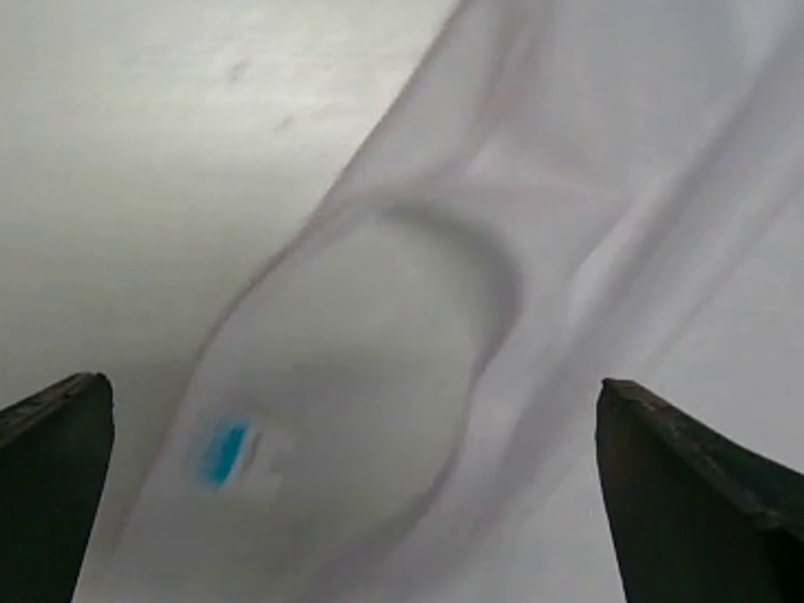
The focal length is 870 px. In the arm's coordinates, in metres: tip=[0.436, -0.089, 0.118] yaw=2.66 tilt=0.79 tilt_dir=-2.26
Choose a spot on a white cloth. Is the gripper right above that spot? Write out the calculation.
White cloth: pixel (747, 149)
Going straight down, the gripper lands at: (291, 317)
Gap right in the picture ~ 0.142 m
Gap up in the picture ~ 0.050 m
Picture right, in the arm's axes = (cos(yaw), sin(yaw)) = (cos(2.66), sin(2.66)) = (-0.886, 0.463)
Picture up, in the arm's axes = (-sin(yaw), cos(yaw)) = (-0.463, -0.886)
Move = gap right * picture right + gap up * picture up = 0.142 * (-0.886, 0.463) + 0.050 * (-0.463, -0.886) = (-0.149, 0.021) m
Target = tip + move = (0.436, -0.089) + (-0.149, 0.021) = (0.287, -0.068) m
Length of the move = sqrt((-0.149)**2 + 0.021**2) = 0.150 m
Lined up (within 0.02 m)? 0.150 >= 0.02, so no
